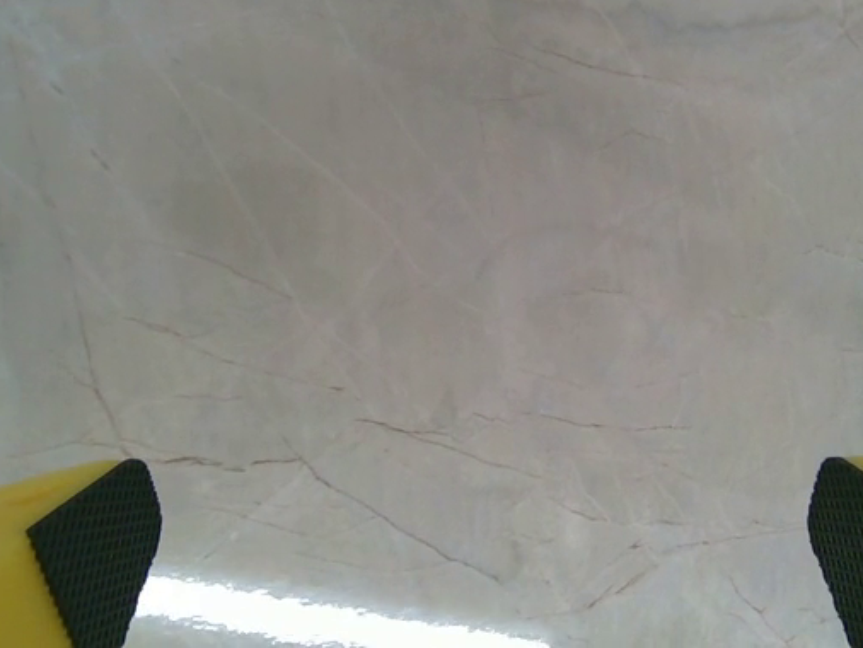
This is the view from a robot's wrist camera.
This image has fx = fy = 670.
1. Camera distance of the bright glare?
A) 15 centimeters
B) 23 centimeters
A)
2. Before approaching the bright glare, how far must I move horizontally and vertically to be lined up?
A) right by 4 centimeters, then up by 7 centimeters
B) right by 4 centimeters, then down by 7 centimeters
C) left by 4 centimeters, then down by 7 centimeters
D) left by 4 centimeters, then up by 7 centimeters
C)
